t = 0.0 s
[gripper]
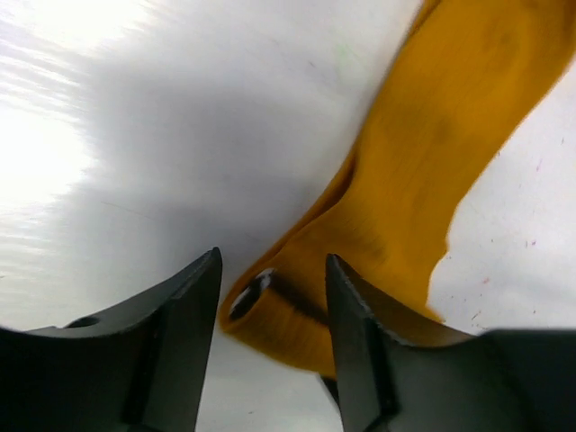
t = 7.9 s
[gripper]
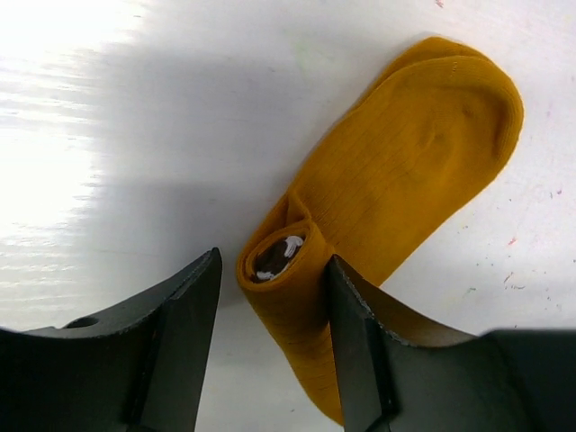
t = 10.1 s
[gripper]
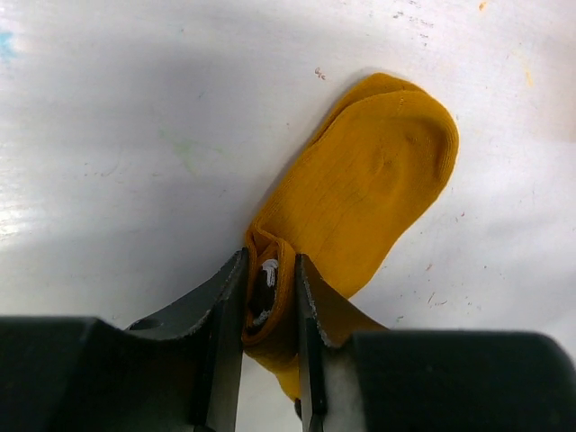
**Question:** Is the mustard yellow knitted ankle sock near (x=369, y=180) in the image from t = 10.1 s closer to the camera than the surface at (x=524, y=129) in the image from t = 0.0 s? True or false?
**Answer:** true

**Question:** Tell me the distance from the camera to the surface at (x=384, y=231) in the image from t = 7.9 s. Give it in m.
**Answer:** 0.173

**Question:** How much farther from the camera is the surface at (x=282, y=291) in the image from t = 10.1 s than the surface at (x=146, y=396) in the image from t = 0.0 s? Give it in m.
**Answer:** 0.049

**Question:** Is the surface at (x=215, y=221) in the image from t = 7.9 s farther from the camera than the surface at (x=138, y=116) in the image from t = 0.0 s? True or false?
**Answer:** true

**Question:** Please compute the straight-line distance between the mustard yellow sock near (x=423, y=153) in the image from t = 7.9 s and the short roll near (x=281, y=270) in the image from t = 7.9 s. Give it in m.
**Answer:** 0.088

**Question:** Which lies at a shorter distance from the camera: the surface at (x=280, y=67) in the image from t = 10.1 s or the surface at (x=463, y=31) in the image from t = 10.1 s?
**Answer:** surface at (x=280, y=67) in the image from t = 10.1 s

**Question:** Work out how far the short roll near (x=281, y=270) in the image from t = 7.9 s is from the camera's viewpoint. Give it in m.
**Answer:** 0.135

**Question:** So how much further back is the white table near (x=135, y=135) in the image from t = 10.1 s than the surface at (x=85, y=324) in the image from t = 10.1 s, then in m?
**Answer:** 0.080

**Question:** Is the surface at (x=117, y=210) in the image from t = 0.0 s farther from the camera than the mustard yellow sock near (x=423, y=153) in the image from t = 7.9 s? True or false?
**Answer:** false

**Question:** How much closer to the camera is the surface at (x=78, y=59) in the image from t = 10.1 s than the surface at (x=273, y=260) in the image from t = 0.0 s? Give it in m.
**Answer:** 0.062

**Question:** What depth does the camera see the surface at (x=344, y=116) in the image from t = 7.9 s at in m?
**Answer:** 0.150

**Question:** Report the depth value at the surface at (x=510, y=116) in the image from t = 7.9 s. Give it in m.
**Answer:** 0.165

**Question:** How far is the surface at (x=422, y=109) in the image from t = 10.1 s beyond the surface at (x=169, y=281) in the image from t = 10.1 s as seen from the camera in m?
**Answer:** 0.023

